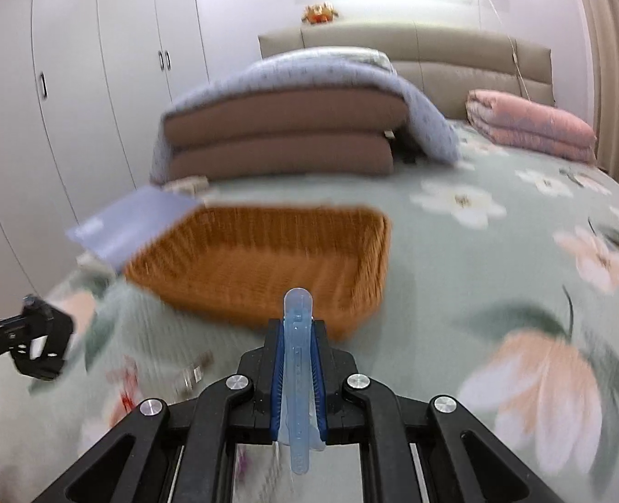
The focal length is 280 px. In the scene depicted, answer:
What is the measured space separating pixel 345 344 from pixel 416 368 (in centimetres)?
7.1

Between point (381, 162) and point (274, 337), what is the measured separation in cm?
59.4

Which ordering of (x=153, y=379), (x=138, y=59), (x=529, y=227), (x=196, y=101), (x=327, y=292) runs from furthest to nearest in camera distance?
(x=138, y=59) → (x=196, y=101) → (x=529, y=227) → (x=327, y=292) → (x=153, y=379)

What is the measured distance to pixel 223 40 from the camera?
155.5 centimetres

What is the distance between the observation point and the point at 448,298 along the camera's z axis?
285mm

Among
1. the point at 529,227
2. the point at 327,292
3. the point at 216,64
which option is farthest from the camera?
the point at 216,64

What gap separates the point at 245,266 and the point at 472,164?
68.7 centimetres

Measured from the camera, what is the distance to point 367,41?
125.5 centimetres

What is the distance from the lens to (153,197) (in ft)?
1.81

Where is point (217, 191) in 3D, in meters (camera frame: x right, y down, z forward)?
(-0.225, -0.147, 0.653)

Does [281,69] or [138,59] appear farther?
[138,59]

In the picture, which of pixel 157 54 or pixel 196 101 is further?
pixel 157 54

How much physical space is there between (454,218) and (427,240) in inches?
3.77

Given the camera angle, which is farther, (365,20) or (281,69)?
(365,20)

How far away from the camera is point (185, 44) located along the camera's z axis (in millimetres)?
1416

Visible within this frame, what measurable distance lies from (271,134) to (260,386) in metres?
0.66

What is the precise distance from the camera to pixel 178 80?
144.4 cm

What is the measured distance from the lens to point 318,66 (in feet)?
1.79

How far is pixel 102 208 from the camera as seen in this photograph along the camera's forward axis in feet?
3.53

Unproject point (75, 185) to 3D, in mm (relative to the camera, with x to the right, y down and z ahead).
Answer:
(-1032, -300, 909)

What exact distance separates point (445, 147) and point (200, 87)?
2.135ft

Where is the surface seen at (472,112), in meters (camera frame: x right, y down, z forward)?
(0.853, -0.721, 1.159)

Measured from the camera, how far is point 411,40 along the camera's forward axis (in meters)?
1.19
